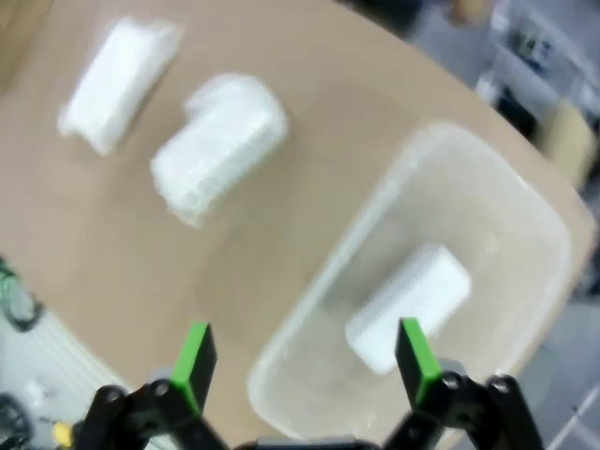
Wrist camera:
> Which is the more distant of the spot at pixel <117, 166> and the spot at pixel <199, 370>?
The spot at pixel <117, 166>.
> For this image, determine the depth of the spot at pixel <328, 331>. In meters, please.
0.397 metres.
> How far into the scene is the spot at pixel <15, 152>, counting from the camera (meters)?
0.406 metres.
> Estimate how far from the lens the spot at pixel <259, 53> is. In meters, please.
0.374 metres.
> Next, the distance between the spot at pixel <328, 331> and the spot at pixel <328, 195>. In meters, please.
0.161 metres.
